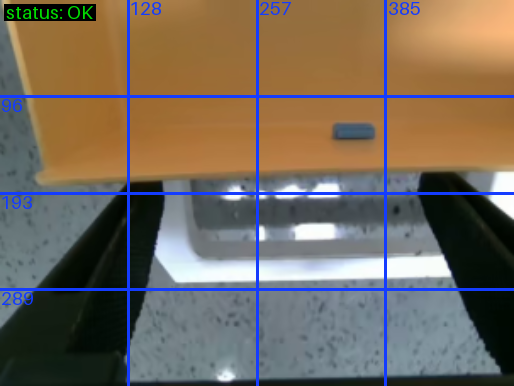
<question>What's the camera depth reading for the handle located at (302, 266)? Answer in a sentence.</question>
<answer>It's roughly 16.4 cm from the lens.</answer>
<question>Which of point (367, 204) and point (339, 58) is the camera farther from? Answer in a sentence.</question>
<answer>It's point (367, 204).</answer>
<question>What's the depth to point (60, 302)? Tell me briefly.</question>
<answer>About 6.8 cm.</answer>
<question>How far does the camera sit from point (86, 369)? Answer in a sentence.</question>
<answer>It's 5.7 cm away.</answer>
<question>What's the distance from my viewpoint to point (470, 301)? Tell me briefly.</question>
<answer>Estimated at 9.0 cm.</answer>
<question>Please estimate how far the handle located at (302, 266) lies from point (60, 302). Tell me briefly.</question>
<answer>Roughly 11.4 cm.</answer>
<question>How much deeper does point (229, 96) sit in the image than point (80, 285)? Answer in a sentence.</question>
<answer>Point (229, 96) sits 6.9 cm further back.</answer>
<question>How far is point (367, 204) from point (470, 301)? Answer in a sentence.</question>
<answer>My estimate is 8.3 cm.</answer>
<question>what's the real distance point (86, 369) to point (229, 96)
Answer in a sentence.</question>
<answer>The distance is about 11.4 cm.</answer>
